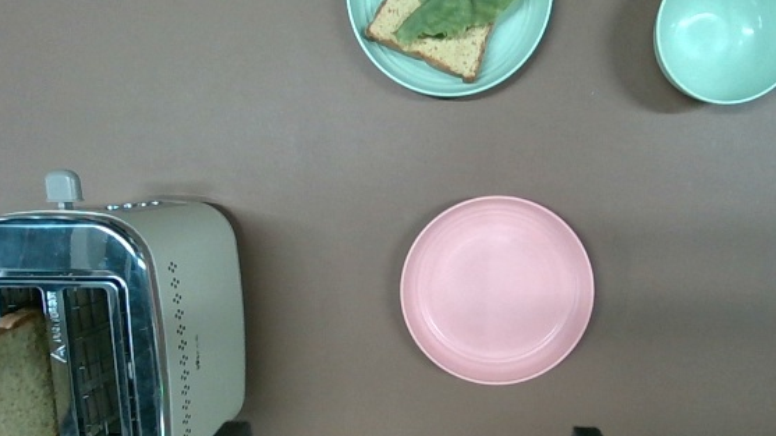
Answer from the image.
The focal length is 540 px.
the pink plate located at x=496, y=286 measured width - 20 centimeters.
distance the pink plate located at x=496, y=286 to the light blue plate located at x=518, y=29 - 26 centimeters.
